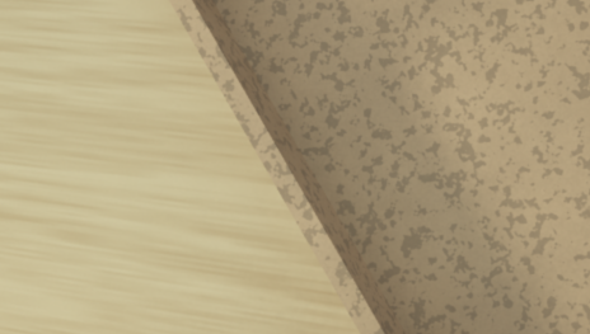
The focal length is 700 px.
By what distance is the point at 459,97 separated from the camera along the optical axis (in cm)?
16.7

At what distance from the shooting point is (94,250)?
19.7cm

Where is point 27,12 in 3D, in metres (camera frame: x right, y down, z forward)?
(-0.074, -0.043, 0.200)

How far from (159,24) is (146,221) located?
5.3cm

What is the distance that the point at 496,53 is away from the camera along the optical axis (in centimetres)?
16.5

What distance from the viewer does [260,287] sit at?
0.185m

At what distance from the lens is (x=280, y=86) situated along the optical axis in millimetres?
179

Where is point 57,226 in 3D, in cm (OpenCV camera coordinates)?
(-6.6, 1.7, 20.0)

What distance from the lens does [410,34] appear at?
0.170 metres

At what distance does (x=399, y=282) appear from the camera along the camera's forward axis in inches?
6.79

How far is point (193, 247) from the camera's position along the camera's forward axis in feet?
0.622

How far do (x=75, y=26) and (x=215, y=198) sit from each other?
0.062 m
